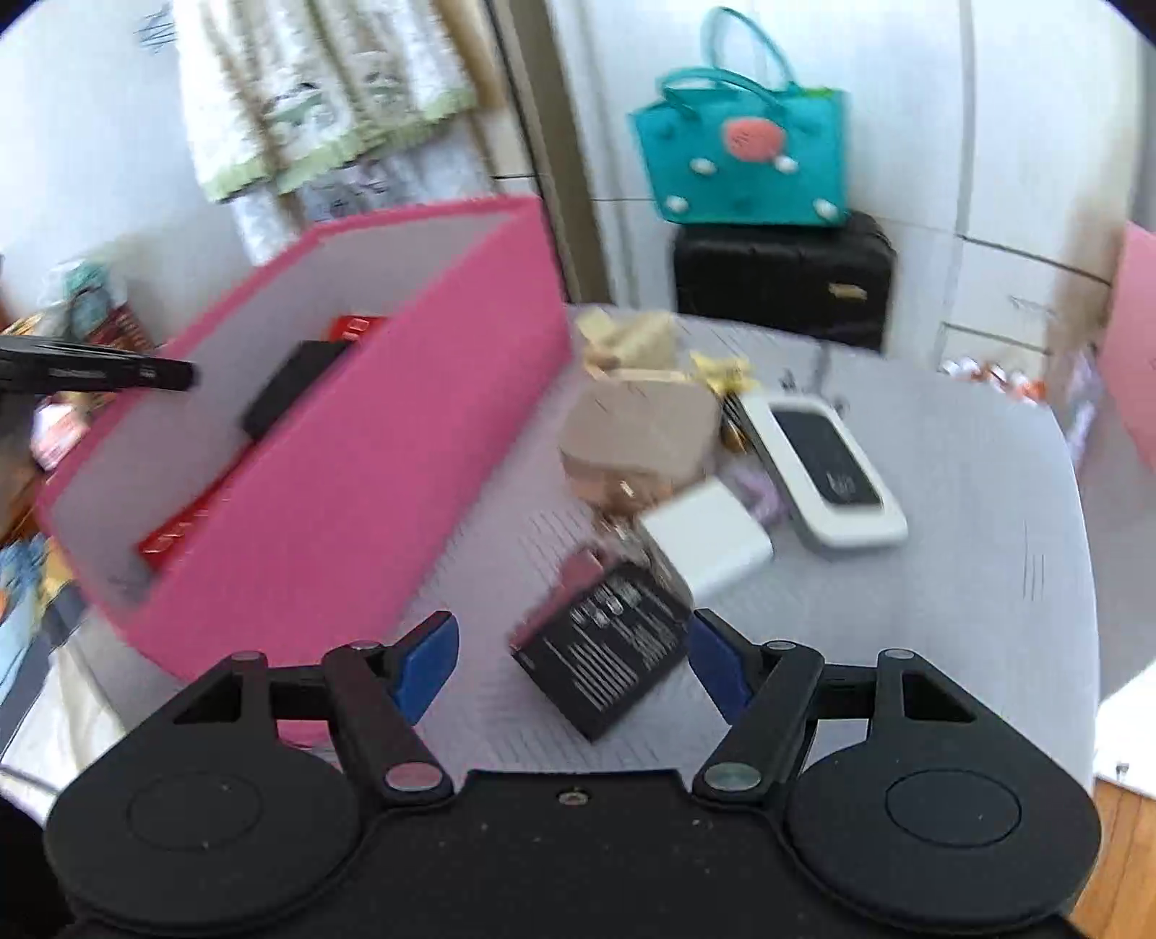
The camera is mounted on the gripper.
Which of the black battery near (612, 643) or the tall pink cardboard box near (315, 549) would a compact lightbox more easily hold for photographing?
A) the black battery
B) the tall pink cardboard box
A) the black battery

Which way should the tall pink cardboard box near (315, 549) slide to reach the nearer side edge of the photo, left or right?
A) right
B) left
B) left

Which word should go in the gap of 'in real life, the tall pink cardboard box near (315, 549) is ___ than the white charger block near (700, 539)', smaller or bigger?
A) smaller
B) bigger
B) bigger

In a left-to-right scan of the image, is the tall pink cardboard box near (315, 549) met after or before the midpoint?
A) after
B) before
B) before

